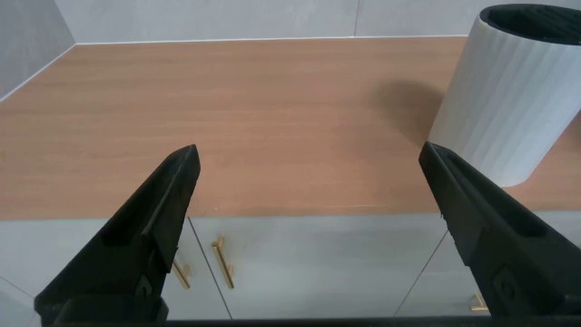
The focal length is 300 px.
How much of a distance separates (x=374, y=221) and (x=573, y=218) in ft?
1.026

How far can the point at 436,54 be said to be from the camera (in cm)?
77.8

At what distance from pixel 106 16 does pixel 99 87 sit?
272 millimetres

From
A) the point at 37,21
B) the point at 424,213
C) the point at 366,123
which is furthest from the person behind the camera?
the point at 37,21

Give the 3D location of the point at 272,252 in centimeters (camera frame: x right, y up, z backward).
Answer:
(-2.9, -15.0, -50.8)

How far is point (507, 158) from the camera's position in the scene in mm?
392

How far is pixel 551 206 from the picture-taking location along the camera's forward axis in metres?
0.426

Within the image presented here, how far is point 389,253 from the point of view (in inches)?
20.86

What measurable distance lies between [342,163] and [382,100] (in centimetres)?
21.7

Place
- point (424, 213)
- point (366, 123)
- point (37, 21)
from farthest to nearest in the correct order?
point (37, 21), point (366, 123), point (424, 213)

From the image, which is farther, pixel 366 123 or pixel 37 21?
pixel 37 21

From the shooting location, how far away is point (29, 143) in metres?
0.527

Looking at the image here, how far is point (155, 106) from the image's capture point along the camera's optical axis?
1.987 feet

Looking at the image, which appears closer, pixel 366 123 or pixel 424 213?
pixel 424 213

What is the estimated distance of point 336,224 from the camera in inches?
17.29

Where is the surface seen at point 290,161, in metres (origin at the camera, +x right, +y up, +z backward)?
(0.002, 0.008, -0.489)

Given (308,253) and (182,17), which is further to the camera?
(182,17)

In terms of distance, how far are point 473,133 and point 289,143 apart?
0.282 meters

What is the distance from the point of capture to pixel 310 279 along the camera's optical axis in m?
0.609

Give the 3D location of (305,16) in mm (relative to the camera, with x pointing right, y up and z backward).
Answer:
(44, 415, -812)

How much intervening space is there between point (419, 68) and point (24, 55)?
95.2 cm

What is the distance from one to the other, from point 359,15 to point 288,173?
58.9 centimetres

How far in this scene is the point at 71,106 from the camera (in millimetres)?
609
